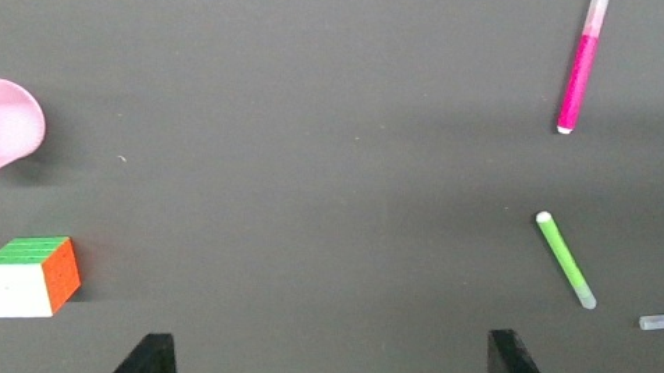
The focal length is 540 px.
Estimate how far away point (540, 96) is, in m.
0.53
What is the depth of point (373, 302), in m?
0.61
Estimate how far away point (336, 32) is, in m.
0.51
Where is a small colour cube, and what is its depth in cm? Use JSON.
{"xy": [29, 277], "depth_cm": 52.3}
